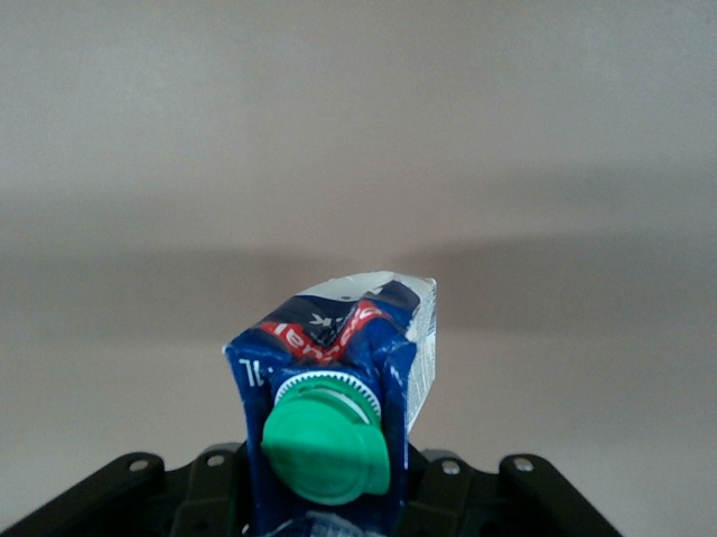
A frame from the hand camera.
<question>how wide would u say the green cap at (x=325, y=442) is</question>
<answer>Looks like 3.3 centimetres.</answer>
